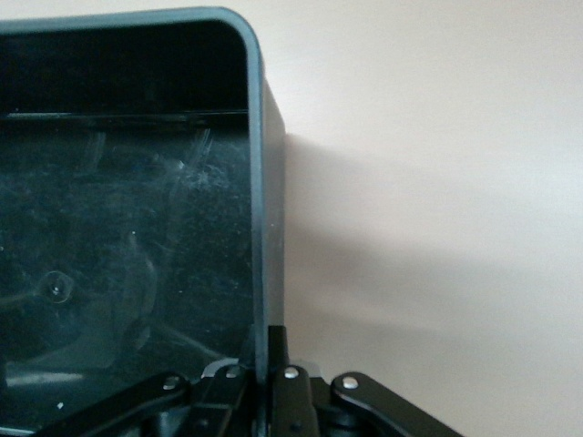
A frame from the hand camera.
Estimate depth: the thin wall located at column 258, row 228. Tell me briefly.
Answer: 11.1 centimetres.
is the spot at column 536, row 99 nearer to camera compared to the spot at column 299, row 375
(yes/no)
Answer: no
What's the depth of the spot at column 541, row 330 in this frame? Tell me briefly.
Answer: About 24.9 centimetres.
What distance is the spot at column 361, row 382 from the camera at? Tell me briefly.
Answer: Looks like 11.1 centimetres.
